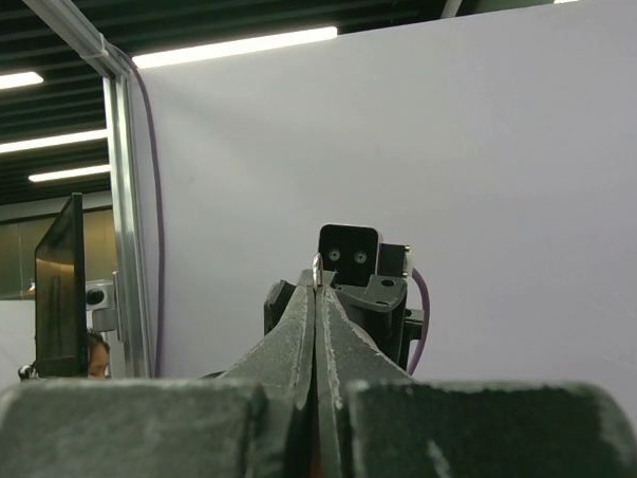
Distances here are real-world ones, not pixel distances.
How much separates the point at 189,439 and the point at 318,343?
0.223 ft

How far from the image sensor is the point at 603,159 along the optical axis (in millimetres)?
653

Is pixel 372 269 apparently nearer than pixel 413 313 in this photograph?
No

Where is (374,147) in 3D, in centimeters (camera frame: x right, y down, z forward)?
(8.4, -13.6, 67.7)

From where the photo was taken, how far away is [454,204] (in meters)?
0.659

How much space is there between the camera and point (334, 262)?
1.023 ft

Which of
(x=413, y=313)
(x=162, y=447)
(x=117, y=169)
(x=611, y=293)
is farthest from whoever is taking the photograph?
(x=117, y=169)

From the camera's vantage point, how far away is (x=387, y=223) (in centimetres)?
66.2

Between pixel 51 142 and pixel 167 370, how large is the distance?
3805mm

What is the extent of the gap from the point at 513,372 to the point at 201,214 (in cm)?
50.3

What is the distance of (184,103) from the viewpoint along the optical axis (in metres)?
0.709

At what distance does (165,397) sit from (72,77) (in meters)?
3.576

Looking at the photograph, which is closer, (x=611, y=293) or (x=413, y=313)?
(x=413, y=313)

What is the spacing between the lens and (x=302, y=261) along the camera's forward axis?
663 millimetres

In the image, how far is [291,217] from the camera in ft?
2.207

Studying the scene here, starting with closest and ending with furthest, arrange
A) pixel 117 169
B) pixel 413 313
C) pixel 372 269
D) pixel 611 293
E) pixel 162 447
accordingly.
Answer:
pixel 162 447 < pixel 413 313 < pixel 372 269 < pixel 611 293 < pixel 117 169

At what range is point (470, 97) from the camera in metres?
0.677

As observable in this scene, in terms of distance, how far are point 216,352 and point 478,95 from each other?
0.540 meters

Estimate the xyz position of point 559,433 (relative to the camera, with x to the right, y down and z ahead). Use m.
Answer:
(0.017, 0.014, 0.032)

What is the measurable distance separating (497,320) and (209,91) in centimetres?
54.7

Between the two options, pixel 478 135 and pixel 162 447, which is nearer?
pixel 162 447

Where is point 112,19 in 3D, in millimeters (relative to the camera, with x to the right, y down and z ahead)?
(-1096, -1168, 2426)

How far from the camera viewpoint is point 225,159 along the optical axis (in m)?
0.692
